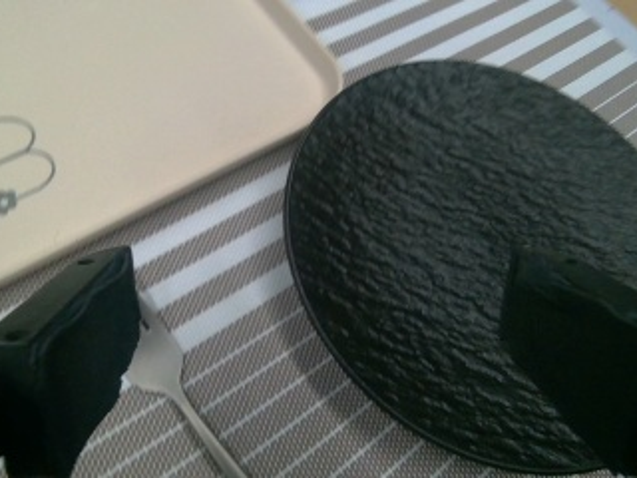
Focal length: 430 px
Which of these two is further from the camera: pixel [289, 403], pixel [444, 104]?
pixel [444, 104]
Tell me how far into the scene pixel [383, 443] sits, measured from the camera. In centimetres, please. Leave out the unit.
18.7
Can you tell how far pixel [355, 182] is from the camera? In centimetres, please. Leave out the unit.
21.9
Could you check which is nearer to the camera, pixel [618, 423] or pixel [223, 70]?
pixel [618, 423]
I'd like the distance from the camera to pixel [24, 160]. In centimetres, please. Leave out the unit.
20.0
